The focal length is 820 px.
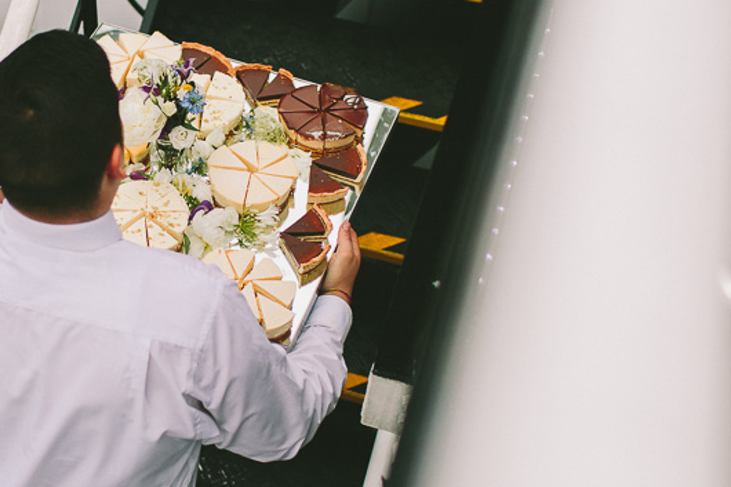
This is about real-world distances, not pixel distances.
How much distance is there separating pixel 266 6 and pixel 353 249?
3.78ft

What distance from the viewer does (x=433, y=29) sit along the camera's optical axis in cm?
285

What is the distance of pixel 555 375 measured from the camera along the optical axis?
449 millimetres

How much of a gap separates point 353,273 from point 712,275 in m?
1.33

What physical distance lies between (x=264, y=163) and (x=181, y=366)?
2.72ft

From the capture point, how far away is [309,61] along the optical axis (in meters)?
2.52

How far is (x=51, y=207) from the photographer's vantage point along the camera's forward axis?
105 centimetres

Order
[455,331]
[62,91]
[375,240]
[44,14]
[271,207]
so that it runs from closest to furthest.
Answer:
[455,331]
[62,91]
[271,207]
[375,240]
[44,14]

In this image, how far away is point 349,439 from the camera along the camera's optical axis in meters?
2.17

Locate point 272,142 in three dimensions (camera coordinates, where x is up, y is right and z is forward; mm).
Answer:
(241, -225, 1952)

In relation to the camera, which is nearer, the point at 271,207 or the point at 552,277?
the point at 552,277

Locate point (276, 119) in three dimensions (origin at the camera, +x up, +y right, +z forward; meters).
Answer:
(0.30, -0.22, 1.98)

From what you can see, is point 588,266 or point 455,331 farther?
point 455,331

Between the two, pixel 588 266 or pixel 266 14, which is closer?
pixel 588 266

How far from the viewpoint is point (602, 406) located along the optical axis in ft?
1.42

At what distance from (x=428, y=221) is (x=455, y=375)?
0.54 m

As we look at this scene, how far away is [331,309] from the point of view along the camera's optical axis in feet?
5.40

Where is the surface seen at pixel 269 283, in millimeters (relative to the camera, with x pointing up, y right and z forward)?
(-82, -198, 1666)

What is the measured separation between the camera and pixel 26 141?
101 centimetres

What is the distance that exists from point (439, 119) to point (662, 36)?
184cm

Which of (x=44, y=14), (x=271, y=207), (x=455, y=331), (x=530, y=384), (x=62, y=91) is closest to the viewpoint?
(x=530, y=384)

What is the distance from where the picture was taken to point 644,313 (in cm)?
45

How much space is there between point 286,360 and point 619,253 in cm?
89
